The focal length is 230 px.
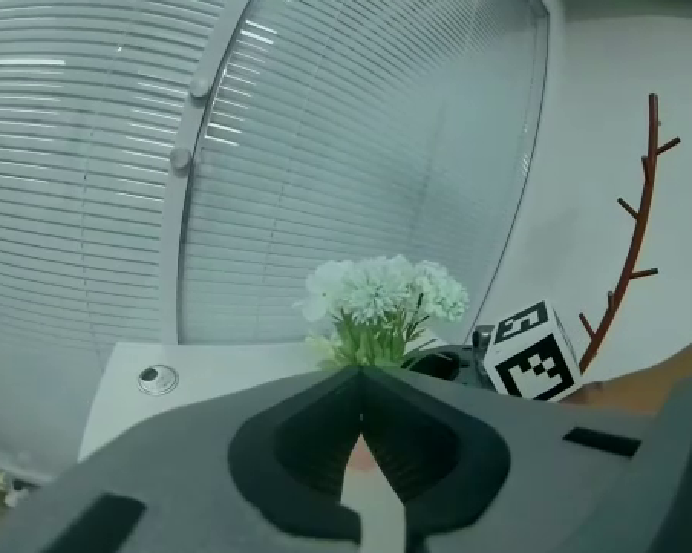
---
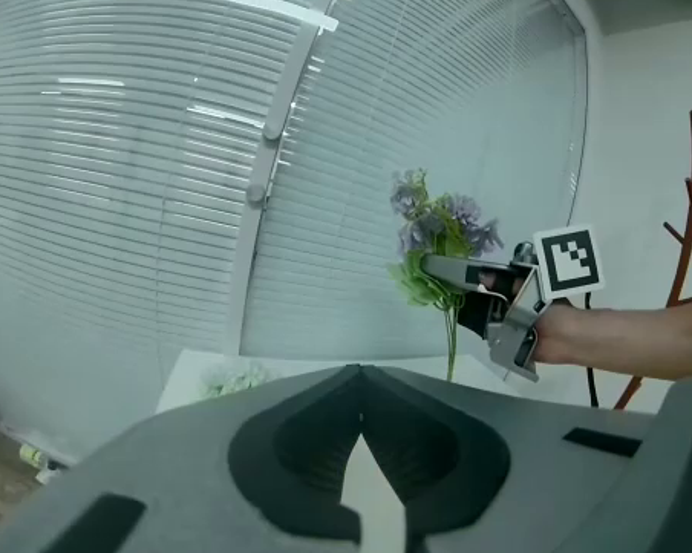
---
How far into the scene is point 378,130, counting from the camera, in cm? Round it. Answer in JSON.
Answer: {"estimate_cm": 41}
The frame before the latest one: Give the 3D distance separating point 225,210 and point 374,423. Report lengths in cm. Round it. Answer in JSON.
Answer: {"estimate_cm": 40}
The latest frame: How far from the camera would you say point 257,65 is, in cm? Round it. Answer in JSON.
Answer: {"estimate_cm": 29}
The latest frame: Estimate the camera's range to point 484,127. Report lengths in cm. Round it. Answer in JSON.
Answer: {"estimate_cm": 47}
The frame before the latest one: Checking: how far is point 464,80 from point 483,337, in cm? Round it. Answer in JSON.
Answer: {"estimate_cm": 69}
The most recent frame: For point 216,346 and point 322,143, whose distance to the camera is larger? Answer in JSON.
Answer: {"estimate": "point 216,346"}
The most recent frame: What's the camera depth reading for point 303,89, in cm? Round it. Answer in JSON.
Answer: {"estimate_cm": 34}
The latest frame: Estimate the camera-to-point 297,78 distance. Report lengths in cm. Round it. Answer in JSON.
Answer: {"estimate_cm": 32}
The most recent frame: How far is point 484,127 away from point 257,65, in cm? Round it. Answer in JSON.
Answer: {"estimate_cm": 55}
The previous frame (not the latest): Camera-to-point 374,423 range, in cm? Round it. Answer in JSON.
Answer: {"estimate_cm": 10}
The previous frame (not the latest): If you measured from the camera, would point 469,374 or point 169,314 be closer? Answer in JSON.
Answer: {"estimate": "point 469,374"}
